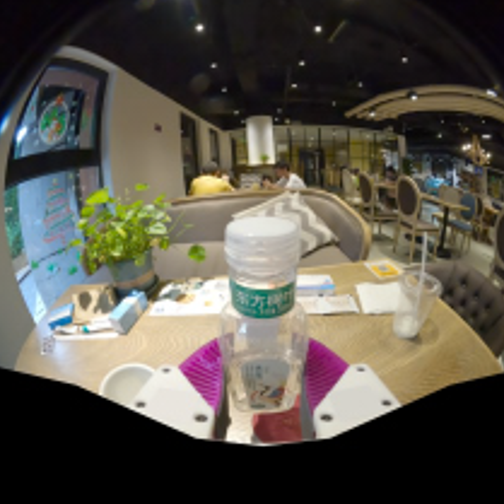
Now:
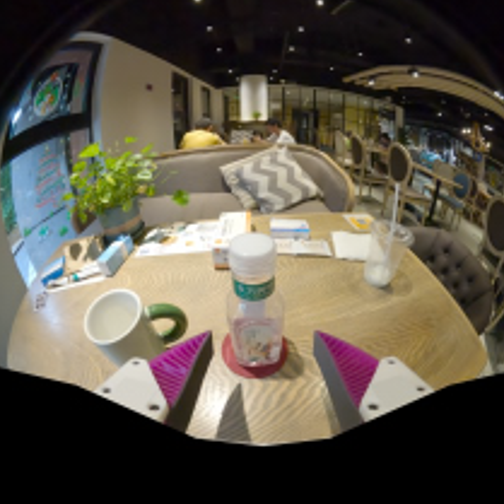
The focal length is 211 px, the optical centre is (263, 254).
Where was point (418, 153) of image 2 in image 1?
[423, 180]
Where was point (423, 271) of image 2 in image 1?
[447, 313]
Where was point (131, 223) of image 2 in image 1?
[144, 277]
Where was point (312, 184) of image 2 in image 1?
[326, 230]
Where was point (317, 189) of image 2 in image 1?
[331, 234]
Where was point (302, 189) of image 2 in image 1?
[317, 235]
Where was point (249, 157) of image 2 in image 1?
[262, 205]
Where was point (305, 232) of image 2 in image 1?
[329, 288]
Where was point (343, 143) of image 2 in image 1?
[351, 181]
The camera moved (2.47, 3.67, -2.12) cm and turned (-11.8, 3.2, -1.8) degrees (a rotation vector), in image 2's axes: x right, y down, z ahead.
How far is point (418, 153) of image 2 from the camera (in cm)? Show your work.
Match in image 1: (423, 180)
Lens distortion: too large to triangulate
Depth ≈ 430.7 cm
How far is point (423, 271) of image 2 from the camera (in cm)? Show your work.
Match in image 1: (447, 313)
Lens distortion: too large to triangulate
Depth ≈ 38.7 cm
